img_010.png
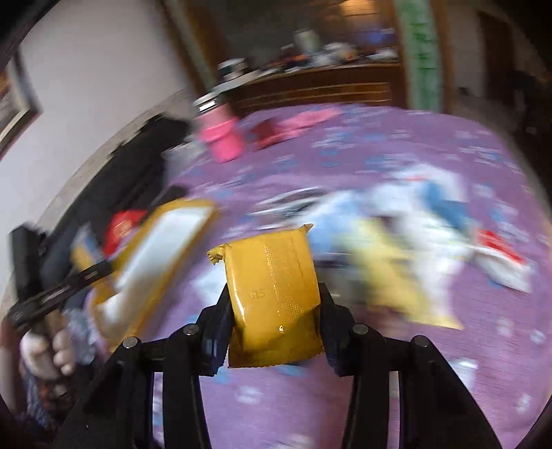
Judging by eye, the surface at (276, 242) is 113mm from the camera.
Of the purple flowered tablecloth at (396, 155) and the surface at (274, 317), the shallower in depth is the surface at (274, 317).
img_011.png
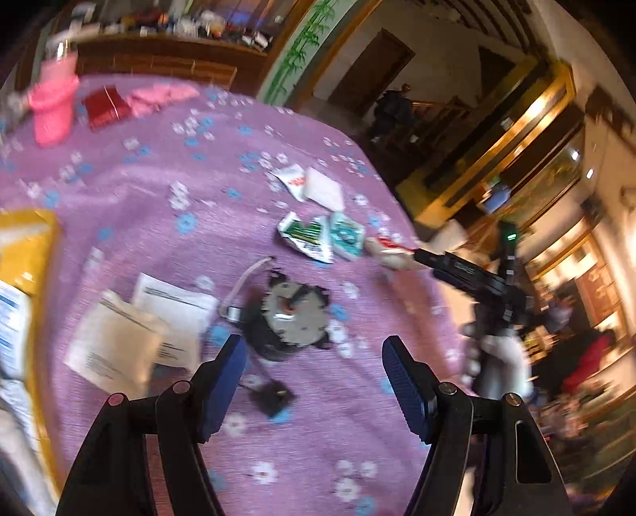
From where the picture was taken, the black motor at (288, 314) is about 186mm away.
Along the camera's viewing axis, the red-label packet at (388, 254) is 359mm out.
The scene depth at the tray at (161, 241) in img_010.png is 387mm.
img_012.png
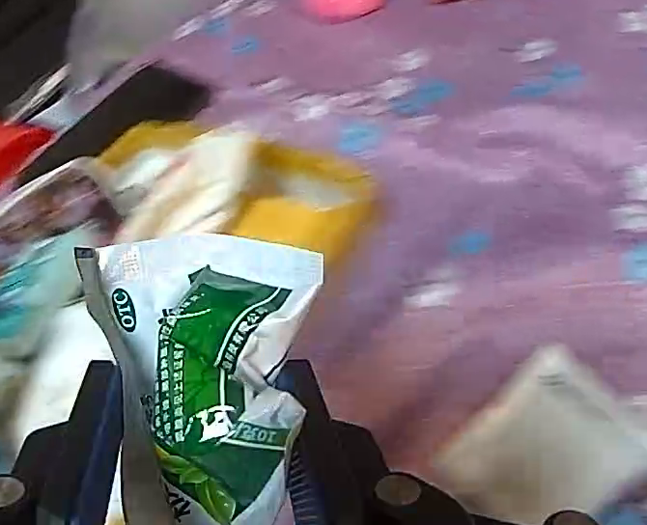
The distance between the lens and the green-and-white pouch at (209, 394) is 107mm.
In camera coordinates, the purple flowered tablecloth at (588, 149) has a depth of 317mm.
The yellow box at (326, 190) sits 302mm from the camera.
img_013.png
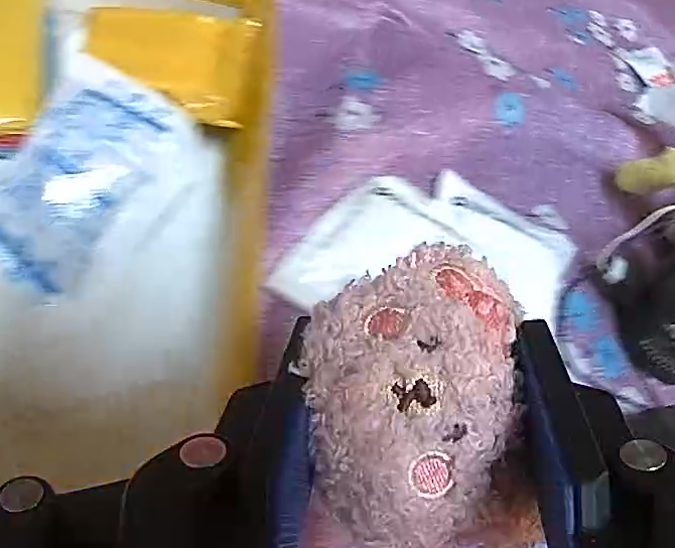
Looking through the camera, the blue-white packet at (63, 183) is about 190mm away.
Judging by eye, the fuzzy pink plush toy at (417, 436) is 95mm from the camera.
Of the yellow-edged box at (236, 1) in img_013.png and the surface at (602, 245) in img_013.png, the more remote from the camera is the surface at (602, 245) in img_013.png.
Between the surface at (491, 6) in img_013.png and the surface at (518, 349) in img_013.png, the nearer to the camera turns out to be the surface at (518, 349) in img_013.png.
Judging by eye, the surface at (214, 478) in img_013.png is 77mm from the camera.
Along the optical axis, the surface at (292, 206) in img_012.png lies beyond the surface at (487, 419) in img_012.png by 62mm.
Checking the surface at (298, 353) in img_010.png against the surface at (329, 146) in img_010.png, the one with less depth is the surface at (298, 353) in img_010.png.
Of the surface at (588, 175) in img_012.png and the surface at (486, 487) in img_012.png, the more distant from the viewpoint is the surface at (588, 175) in img_012.png.
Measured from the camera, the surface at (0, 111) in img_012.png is 1020mm away.
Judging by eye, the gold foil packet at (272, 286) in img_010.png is 102mm from the camera.
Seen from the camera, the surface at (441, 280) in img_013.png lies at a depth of 111mm.
